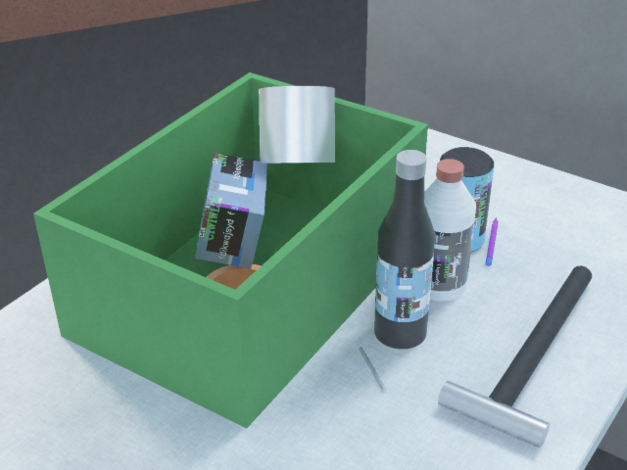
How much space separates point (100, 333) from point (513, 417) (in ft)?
1.45

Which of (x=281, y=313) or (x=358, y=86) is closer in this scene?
(x=281, y=313)

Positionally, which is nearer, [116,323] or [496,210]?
[116,323]

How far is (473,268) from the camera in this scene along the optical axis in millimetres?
1155

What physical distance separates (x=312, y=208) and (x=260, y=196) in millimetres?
204

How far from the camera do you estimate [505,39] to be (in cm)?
146.7

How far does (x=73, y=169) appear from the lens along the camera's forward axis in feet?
8.54

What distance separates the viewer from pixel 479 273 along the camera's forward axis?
1147mm

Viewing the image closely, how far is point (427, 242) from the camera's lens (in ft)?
3.16

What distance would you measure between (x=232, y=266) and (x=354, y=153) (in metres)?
0.22

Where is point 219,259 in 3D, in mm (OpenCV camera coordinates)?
(-107, 29, 1067)

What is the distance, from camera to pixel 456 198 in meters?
1.03

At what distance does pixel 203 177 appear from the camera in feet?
3.88

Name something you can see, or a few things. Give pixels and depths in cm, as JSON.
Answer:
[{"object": "hammer", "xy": [519, 372], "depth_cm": 97.3}, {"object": "pen", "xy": [492, 242], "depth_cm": 118.6}]

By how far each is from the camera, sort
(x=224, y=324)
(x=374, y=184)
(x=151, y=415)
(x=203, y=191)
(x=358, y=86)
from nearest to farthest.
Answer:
(x=224, y=324) < (x=151, y=415) < (x=374, y=184) < (x=203, y=191) < (x=358, y=86)

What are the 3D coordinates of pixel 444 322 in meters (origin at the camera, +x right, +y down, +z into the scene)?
(0.151, 0.101, 1.075)

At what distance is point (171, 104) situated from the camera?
9.543ft

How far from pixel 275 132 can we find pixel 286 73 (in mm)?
2027
